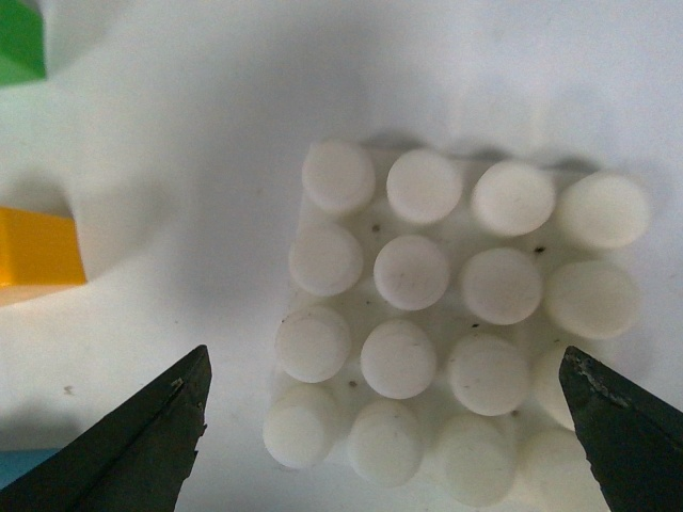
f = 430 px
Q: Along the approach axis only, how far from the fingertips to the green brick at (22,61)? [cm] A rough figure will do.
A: 13 cm
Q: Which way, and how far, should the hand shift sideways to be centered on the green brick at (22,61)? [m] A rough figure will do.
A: 0.15 m to the left
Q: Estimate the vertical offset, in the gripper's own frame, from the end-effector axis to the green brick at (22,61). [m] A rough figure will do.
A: 0.05 m up
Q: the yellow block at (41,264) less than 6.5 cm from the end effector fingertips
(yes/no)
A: no
